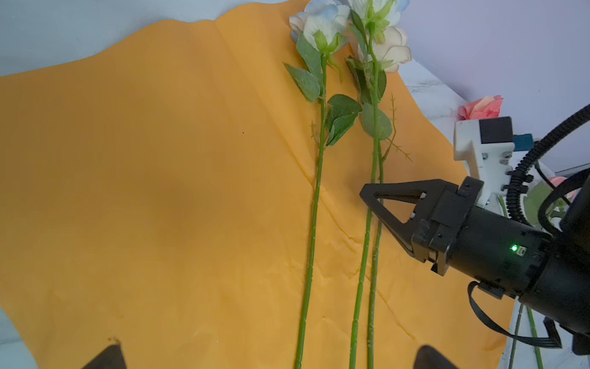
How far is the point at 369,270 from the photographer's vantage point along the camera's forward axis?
348 millimetres

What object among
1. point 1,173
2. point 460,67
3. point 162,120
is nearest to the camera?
point 1,173

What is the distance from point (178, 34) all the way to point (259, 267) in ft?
0.78

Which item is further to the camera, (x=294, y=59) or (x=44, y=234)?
(x=294, y=59)

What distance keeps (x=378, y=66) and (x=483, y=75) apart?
319mm

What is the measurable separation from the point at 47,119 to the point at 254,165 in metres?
0.18

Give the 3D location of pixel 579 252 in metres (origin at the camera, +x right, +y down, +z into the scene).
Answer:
(0.200, 0.046, 0.218)

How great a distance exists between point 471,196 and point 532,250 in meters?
0.06

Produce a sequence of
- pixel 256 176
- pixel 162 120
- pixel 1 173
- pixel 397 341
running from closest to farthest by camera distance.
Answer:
1. pixel 1 173
2. pixel 162 120
3. pixel 256 176
4. pixel 397 341

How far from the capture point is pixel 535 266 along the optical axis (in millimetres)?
228

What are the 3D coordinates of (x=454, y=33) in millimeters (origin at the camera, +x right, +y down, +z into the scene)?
(264, -235, 517)

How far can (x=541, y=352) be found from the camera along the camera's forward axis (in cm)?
50.0

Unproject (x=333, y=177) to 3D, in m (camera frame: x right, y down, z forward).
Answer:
(0.046, -0.007, 0.360)

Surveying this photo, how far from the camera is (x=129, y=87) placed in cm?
25.7

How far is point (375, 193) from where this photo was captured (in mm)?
313

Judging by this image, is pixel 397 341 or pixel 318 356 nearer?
pixel 318 356

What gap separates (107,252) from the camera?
0.21 meters

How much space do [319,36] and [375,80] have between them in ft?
0.28

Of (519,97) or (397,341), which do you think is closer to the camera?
(397,341)

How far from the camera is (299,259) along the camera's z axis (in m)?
0.30

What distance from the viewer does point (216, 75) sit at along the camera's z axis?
0.31 metres

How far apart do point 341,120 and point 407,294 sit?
0.721ft

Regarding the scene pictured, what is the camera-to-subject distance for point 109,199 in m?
0.22
